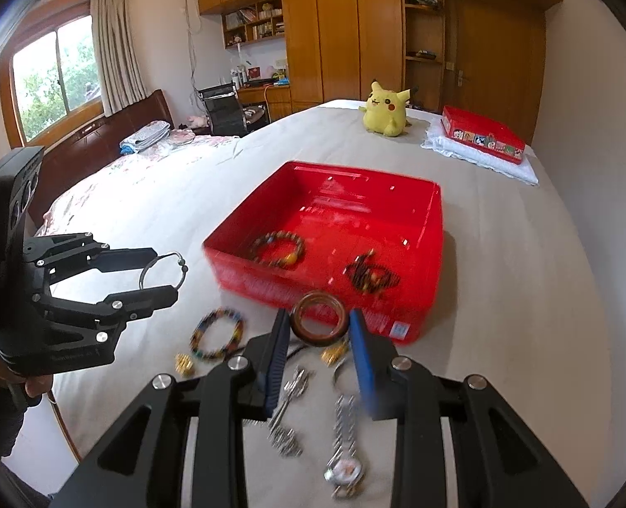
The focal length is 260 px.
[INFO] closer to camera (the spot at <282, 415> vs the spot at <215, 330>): the spot at <282, 415>
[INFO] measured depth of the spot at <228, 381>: 6.7 cm
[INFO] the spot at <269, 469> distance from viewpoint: 15.6 cm
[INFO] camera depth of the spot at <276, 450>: 16.9 cm
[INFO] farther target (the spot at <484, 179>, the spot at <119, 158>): the spot at <119, 158>
